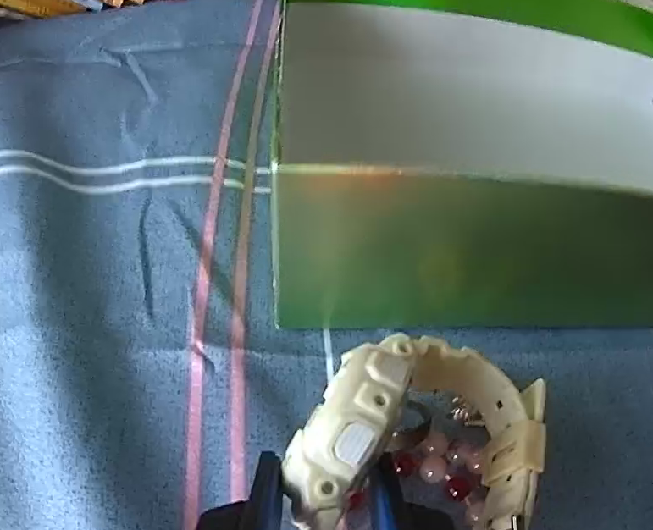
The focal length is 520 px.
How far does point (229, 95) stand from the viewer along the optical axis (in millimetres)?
274

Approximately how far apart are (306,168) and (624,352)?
0.148m

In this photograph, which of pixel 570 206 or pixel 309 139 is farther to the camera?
pixel 309 139

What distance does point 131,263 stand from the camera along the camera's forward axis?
200mm

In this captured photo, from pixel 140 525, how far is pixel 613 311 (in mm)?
183

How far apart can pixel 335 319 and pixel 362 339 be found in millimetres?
13

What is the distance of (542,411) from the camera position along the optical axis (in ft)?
0.407

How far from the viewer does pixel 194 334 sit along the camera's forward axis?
17.7cm

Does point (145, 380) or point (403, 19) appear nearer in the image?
point (145, 380)

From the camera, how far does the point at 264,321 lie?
0.605ft

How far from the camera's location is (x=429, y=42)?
0.300 meters

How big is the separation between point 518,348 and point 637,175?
0.159m

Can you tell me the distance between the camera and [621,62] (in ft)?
0.989

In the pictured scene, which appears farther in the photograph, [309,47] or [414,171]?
[309,47]

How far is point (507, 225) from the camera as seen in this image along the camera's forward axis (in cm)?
14.2

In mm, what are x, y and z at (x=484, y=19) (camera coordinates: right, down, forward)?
(96, -154, 287)

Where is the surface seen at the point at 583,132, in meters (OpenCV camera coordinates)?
(0.154, -0.084, 0.282)

